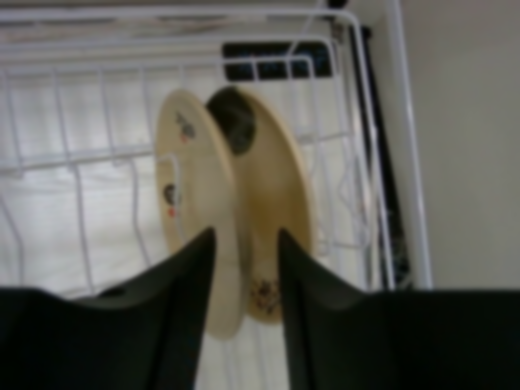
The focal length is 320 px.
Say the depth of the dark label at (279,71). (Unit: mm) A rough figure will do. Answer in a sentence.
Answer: Its depth is about 288 millimetres.
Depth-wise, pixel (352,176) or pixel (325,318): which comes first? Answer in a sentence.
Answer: Pixel (325,318) is nearer.
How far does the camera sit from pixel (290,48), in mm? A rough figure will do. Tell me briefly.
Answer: 271 millimetres from the camera.
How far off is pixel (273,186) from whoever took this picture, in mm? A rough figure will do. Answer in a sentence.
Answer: The depth is 181 millimetres.
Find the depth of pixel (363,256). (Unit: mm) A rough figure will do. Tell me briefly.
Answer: Looks like 320 millimetres.
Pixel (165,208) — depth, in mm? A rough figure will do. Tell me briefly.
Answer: Close to 260 millimetres.
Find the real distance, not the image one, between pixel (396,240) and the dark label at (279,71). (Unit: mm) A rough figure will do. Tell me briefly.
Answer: Straight line: 212 millimetres.
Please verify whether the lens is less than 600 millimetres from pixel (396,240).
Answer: Yes
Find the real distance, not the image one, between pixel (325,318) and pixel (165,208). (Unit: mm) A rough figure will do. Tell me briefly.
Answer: About 234 millimetres apart.
